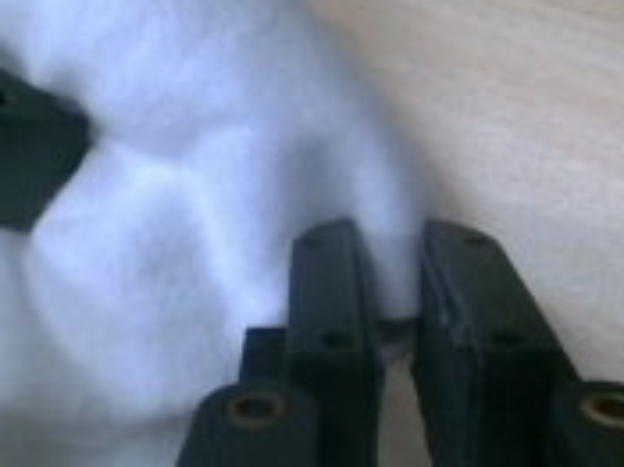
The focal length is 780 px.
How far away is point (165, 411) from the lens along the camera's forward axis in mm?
87

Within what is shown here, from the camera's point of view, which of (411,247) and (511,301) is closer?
(511,301)

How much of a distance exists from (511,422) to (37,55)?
0.07 m

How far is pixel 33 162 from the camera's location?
3.73 inches

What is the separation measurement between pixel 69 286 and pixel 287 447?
0.160ft

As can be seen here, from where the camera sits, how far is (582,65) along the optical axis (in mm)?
112

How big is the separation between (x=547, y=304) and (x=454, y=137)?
30 millimetres

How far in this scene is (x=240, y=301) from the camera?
0.09 meters

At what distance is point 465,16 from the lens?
124 mm

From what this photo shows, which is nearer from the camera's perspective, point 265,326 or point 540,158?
point 265,326

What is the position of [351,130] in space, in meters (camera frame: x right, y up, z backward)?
(0.005, 0.012, -0.093)

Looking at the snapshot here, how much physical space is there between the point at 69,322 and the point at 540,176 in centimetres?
6.7

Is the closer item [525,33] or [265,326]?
[265,326]

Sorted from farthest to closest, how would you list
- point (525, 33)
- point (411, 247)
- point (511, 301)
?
point (525, 33)
point (411, 247)
point (511, 301)

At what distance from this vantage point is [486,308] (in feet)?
0.25

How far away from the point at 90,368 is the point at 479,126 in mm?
66

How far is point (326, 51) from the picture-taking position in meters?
0.10

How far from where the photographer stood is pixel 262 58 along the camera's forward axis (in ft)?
0.30

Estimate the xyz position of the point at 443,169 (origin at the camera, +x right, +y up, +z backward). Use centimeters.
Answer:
(2.0, 1.0, -11.9)

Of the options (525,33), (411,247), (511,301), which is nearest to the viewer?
(511,301)

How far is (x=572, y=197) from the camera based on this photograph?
0.353 feet

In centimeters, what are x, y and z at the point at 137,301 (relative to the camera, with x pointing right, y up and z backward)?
(-2.1, -0.8, -9.2)

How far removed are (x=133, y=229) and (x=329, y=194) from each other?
0.078 feet
